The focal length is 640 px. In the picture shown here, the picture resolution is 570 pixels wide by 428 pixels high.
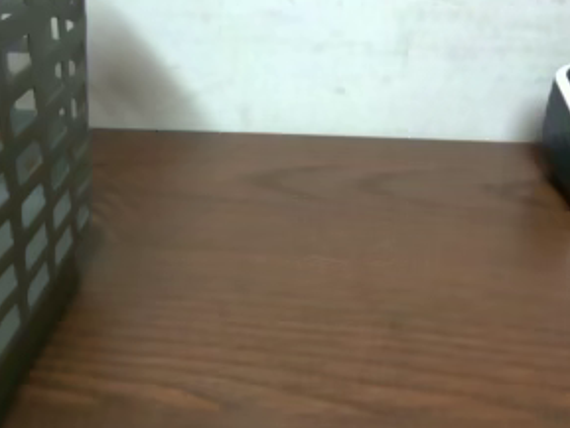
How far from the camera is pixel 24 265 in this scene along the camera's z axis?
0.984 feet

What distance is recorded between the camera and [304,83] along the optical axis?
59.6 cm

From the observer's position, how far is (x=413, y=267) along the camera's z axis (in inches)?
16.78

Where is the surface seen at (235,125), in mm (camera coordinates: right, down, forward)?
(-47, -85, 618)

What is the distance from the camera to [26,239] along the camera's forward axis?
11.66 inches

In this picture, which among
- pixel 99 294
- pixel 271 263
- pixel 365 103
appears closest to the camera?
pixel 99 294

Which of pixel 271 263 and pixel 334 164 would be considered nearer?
pixel 271 263

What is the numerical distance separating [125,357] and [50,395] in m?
0.04

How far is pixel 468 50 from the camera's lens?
575 millimetres

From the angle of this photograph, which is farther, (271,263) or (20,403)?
(271,263)

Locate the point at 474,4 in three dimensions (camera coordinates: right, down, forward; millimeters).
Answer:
(163, -180, 556)

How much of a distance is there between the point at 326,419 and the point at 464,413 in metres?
0.07

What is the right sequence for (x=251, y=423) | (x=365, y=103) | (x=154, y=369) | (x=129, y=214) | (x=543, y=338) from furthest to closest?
(x=365, y=103) > (x=129, y=214) > (x=543, y=338) > (x=154, y=369) > (x=251, y=423)

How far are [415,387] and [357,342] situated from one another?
0.04m

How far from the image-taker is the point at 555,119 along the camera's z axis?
0.53m

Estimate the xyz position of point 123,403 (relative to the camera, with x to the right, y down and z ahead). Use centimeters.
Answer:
(-8.1, 9.5, 31.6)

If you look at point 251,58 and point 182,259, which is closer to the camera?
point 182,259

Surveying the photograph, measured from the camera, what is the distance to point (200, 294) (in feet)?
1.30

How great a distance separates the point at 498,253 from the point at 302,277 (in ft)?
0.46

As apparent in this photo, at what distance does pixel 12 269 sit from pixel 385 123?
1.302 feet

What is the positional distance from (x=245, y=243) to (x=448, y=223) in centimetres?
15.3

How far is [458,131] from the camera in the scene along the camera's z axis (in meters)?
0.61

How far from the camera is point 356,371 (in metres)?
0.34
